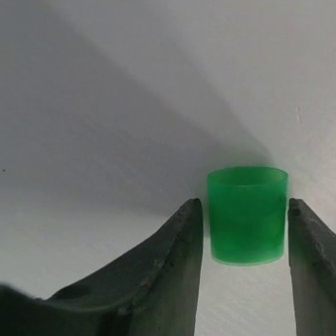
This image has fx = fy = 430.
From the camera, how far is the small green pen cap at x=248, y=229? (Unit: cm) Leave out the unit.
13.6
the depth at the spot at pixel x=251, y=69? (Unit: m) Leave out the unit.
0.133
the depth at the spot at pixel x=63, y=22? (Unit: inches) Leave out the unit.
5.2
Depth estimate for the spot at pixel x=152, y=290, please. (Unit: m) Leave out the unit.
0.075
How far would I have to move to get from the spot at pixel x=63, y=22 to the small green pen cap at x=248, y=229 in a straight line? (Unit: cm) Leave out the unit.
8.4
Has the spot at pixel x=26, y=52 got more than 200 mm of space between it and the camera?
No.
